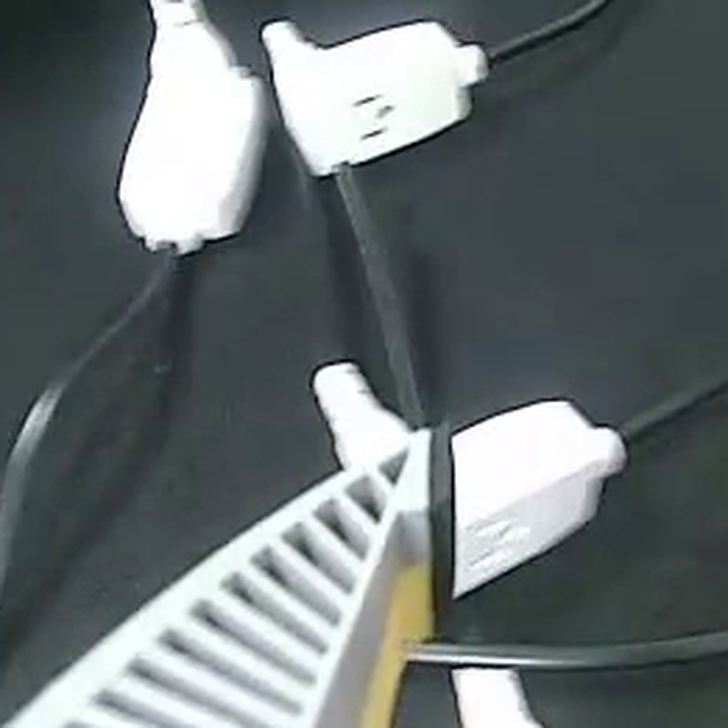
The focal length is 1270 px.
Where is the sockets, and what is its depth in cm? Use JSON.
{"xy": [369, 96], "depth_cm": 34.4}
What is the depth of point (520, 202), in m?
0.338
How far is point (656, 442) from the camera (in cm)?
29.5
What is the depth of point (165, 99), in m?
0.334
